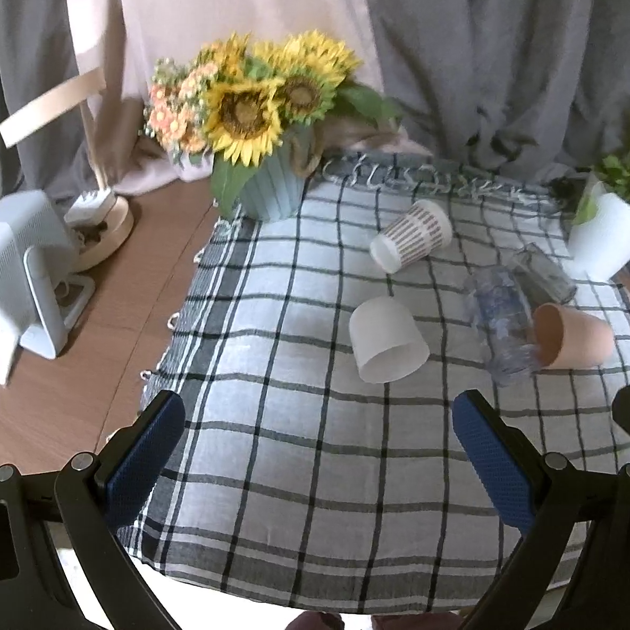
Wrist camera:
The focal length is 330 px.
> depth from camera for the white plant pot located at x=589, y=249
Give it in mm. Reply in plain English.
The white plant pot located at x=589, y=249 is at a depth of 387mm.
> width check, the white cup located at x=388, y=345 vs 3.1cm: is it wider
yes
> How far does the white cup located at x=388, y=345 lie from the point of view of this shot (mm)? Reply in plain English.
The white cup located at x=388, y=345 appears at a camera distance of 269mm.
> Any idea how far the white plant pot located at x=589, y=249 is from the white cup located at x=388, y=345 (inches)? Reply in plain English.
The estimated distance from the white cup located at x=388, y=345 to the white plant pot located at x=589, y=249 is 16.3in.
